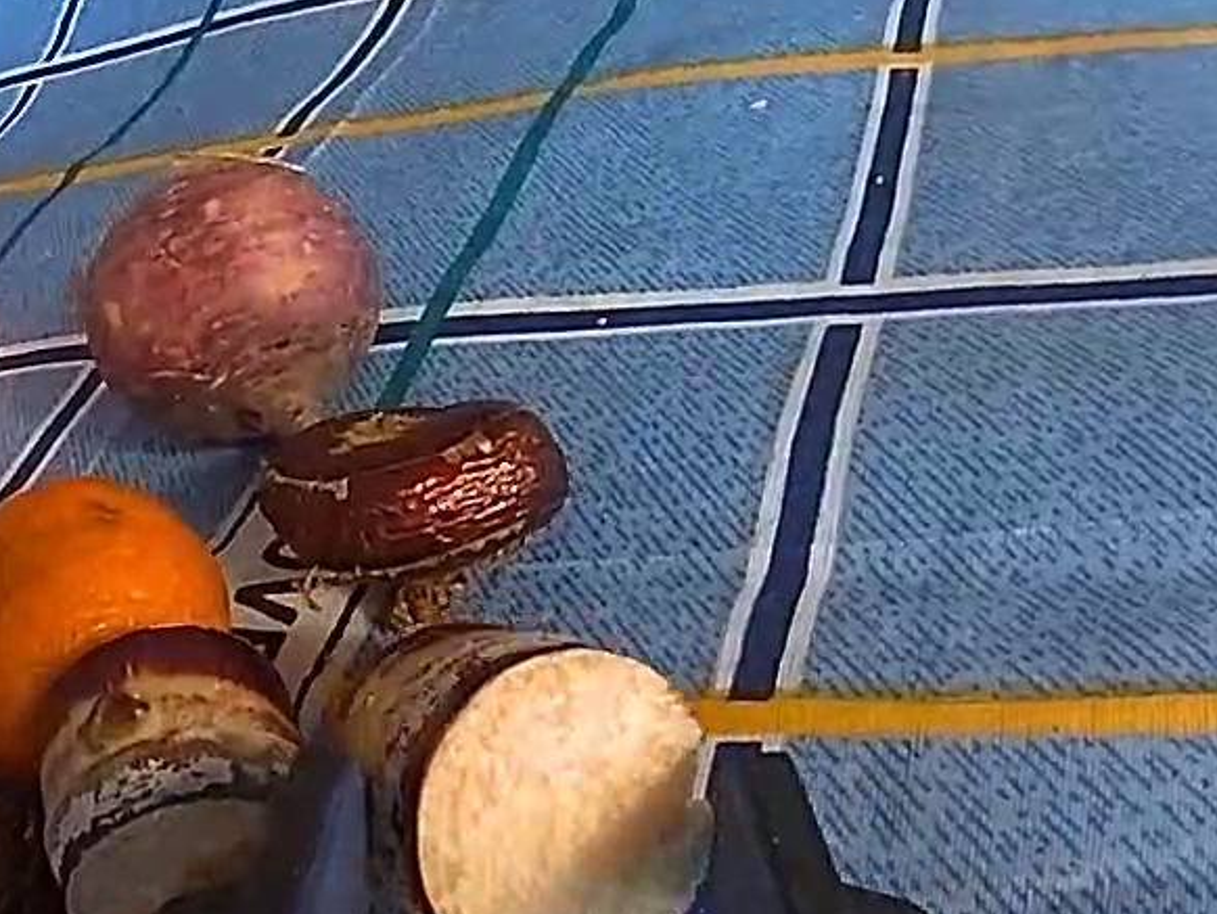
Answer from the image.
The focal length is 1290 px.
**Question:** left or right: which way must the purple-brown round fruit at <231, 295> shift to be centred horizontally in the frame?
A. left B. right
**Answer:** B

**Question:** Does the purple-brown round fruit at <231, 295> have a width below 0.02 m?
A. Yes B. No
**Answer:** B

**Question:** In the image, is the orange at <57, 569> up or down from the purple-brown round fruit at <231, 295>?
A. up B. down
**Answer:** B

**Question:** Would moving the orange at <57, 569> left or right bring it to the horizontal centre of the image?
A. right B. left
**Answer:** A

